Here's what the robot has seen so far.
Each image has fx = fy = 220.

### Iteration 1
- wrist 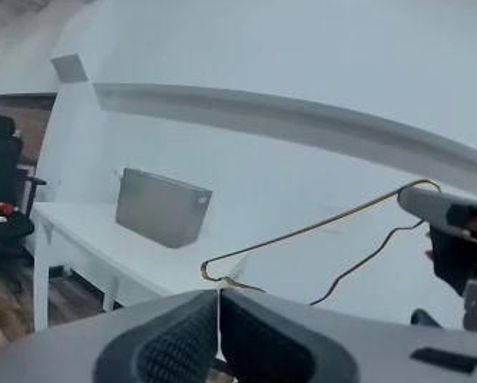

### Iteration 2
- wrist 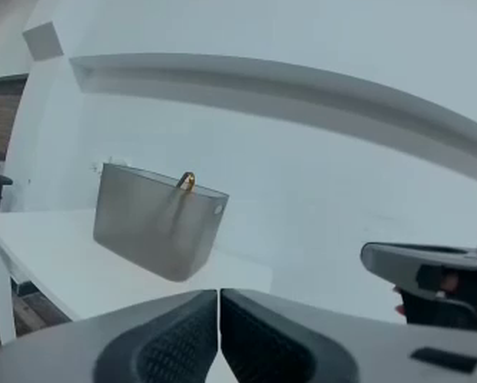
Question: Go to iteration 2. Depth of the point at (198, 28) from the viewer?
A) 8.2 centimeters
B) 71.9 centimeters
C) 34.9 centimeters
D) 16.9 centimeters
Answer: B

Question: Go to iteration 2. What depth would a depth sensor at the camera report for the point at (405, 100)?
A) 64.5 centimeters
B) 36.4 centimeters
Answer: A

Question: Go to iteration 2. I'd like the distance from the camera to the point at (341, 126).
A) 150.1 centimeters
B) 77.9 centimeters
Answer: B

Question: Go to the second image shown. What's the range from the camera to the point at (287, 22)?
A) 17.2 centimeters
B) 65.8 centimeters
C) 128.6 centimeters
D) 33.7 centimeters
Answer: B

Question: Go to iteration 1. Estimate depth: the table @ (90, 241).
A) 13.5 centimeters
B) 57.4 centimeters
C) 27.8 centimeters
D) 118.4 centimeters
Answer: B

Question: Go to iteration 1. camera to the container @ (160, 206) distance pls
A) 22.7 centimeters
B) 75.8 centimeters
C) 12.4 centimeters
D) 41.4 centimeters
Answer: B

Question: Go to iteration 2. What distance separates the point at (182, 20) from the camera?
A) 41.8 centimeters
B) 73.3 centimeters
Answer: B

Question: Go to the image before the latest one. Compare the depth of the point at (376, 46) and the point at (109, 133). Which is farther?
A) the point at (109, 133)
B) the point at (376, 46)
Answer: A

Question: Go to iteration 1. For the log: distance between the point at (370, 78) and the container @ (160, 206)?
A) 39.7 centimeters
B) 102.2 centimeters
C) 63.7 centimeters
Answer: B

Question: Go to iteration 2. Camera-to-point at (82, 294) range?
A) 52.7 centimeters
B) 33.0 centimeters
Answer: B

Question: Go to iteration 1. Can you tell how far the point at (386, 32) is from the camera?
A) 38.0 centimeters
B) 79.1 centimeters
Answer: B

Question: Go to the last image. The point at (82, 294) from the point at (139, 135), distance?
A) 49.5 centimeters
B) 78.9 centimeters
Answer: B

